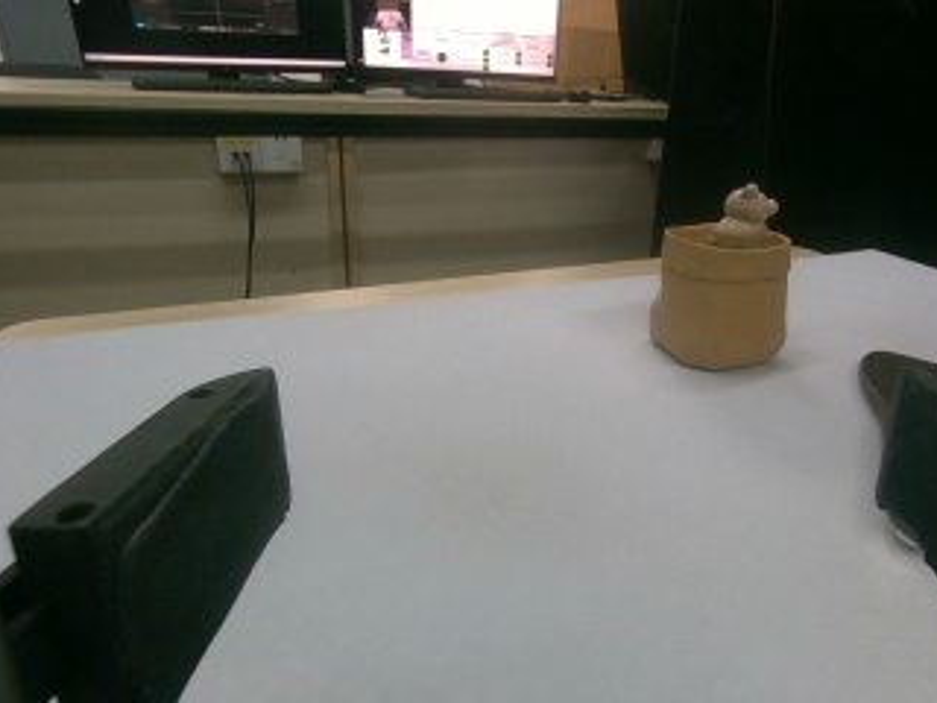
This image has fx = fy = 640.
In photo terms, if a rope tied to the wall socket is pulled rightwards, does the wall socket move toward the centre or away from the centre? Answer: Toward the centre.
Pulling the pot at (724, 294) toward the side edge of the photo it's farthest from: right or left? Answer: Left.
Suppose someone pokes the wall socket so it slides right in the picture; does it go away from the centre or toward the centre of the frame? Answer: Toward the centre.
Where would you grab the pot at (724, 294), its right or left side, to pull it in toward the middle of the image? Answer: Left.
